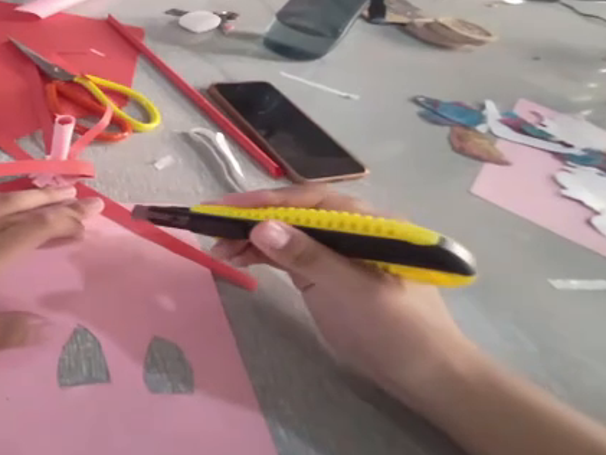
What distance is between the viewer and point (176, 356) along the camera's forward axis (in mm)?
285

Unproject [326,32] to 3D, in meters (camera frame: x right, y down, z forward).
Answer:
(0.047, -0.304, 0.582)

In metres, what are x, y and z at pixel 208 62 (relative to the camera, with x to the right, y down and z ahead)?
(-0.080, -0.237, 0.504)

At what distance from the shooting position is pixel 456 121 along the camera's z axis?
2.072 feet

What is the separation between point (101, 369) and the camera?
0.840 feet

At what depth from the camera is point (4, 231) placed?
0.741 ft

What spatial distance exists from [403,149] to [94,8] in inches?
16.00

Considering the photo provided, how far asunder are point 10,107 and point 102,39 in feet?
0.67

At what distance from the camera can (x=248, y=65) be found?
21.36 inches

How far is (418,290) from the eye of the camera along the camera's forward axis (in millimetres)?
280

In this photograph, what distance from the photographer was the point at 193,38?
53.6 cm

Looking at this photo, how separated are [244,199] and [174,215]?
1.71 inches

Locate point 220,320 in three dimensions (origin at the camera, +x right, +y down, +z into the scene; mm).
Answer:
(-47, 74, 312)

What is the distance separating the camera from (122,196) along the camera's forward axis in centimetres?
33.0

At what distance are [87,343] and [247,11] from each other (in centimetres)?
64.0

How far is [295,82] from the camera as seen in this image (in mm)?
549

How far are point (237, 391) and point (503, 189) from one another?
379 mm
